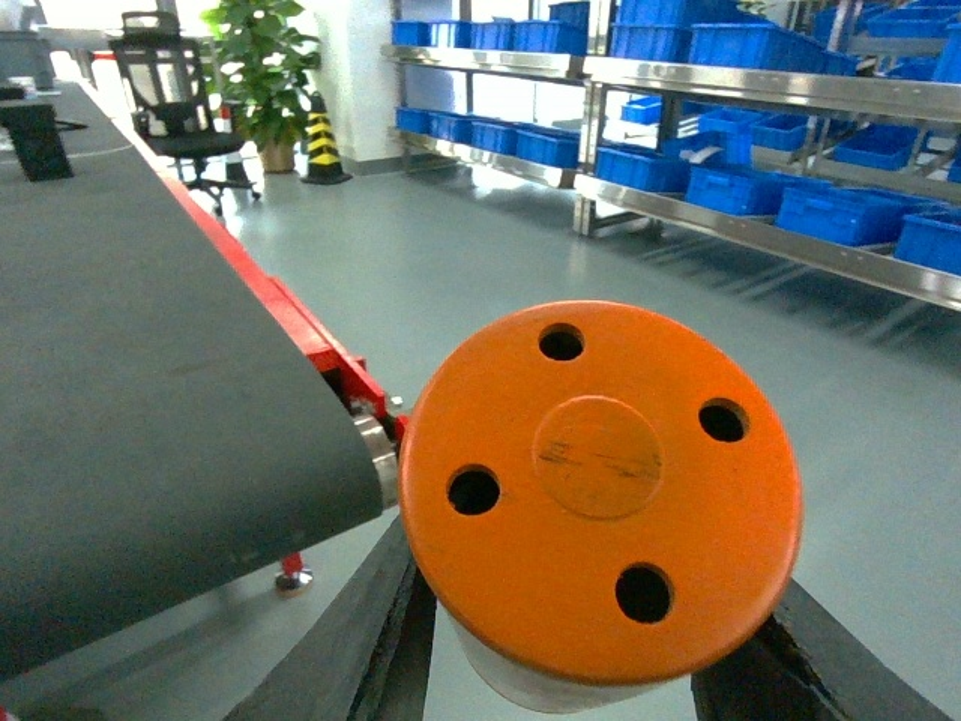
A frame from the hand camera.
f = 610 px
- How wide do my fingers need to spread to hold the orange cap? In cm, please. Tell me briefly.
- Something like 4.3 cm.
